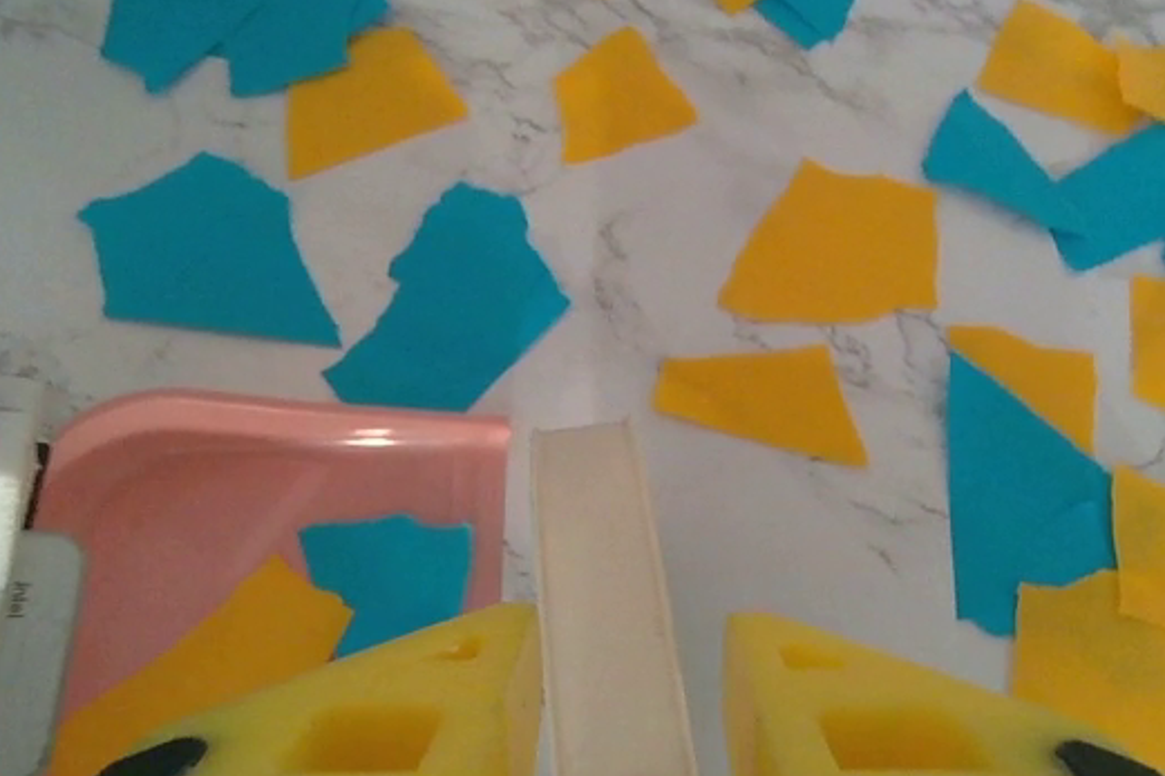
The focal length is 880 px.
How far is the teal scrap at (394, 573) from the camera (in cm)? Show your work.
Actual span ≈ 4.2 cm
Endpoints: (326, 590), (471, 554)
Span in the image = √((471 − 326)² + (590 − 554)²) = 149 px
Depth = focal length × actual span ÷ span in the image = 880 × 4.2 ÷ 149 = 24.8 cm
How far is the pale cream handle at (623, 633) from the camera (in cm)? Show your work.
Actual span ≈ 1.3 cm
Endpoints: (541, 641), (672, 629)
Span in the image = √((672 − 541)² + (641 − 629)²) = 132 px
Depth = focal length × actual span ÷ span in the image = 880 × 1.3 ÷ 132 = 8.7 cm
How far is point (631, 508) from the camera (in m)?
0.097
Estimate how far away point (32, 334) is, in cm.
28.4
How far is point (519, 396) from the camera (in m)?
0.278
